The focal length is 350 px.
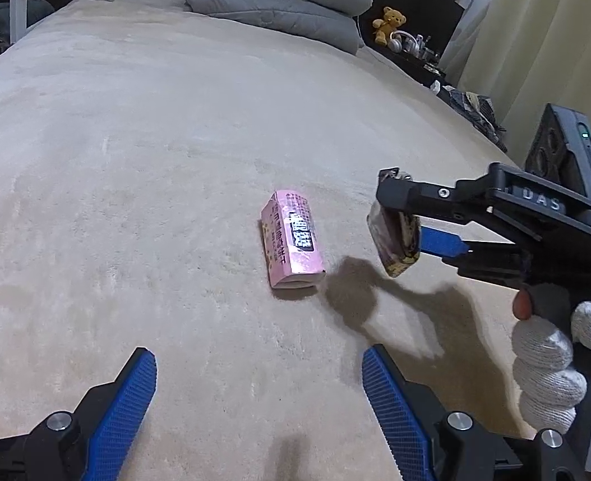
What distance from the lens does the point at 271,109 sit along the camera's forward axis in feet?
1.414

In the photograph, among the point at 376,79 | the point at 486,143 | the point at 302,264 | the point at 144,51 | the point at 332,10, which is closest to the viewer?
the point at 302,264

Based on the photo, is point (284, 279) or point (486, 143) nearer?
point (284, 279)

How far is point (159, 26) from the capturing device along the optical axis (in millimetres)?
657

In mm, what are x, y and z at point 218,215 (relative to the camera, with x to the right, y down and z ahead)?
(-55, -18, 245)

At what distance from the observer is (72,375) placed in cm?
13.0

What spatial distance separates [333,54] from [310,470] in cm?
108.4

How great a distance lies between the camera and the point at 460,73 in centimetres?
178.9

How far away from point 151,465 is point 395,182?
7.65 inches

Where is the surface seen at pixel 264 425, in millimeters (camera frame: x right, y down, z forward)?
(-14, 92, 155)

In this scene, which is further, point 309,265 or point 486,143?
point 486,143

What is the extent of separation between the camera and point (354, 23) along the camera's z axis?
1156 millimetres

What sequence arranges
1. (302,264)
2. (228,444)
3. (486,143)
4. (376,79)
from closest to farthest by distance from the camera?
(228,444) < (302,264) < (376,79) < (486,143)

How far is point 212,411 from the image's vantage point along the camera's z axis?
0.150 m

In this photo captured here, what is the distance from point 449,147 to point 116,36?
0.693m

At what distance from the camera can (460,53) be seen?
5.869 feet

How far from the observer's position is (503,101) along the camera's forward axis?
1536 mm

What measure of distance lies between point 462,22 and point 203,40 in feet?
6.741

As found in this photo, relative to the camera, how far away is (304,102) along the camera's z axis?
19.58 inches

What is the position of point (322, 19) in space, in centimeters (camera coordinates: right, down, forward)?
(11.7, -81.0, 108.4)

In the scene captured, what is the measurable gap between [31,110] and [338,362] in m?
0.353

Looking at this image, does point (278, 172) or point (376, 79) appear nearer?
point (278, 172)

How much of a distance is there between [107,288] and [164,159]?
128mm
